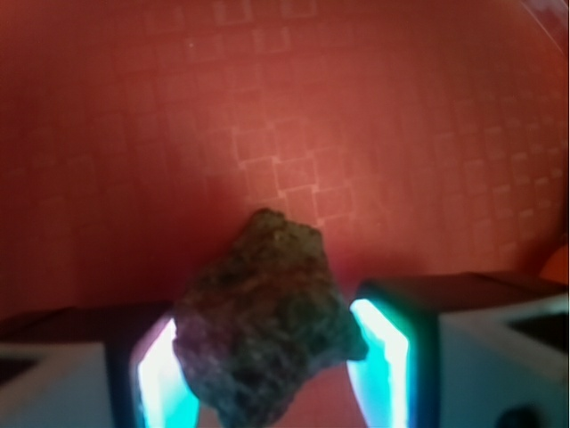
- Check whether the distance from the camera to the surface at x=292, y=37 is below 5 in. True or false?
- True.
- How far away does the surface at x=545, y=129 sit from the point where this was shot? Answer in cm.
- It's about 8.1 cm away.
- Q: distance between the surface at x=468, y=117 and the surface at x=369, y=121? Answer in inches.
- I get 1.2 in.
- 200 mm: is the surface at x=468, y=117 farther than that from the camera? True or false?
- False.
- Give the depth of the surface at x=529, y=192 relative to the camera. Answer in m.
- I'd estimate 0.081 m.
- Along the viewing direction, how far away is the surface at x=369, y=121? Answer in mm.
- Depth: 74 mm.
